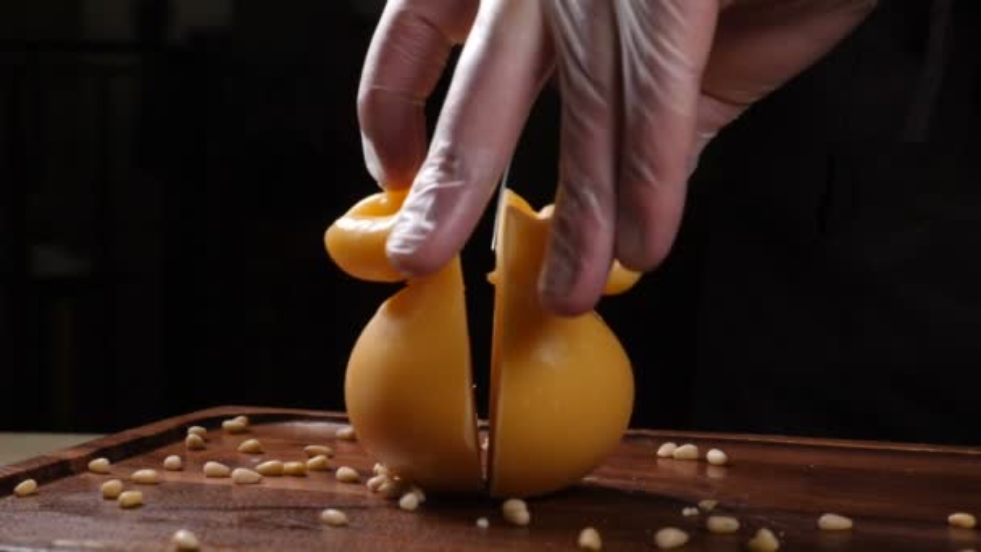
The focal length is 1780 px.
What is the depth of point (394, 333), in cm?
51.2
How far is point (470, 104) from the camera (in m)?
0.48
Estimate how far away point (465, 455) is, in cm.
50.3
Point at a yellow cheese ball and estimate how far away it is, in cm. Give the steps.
Position in the image: (438, 367)
Edge pixels: (325, 241), (602, 457)
Span in pixels = sqrt((602 - 325)**2 + (457 - 241)**2) = 351 px
True span ~ 10.0 cm
Distance from the camera = focal length * true span / span in pixels = 1780 * 10.0 / 351 = 50.7 cm
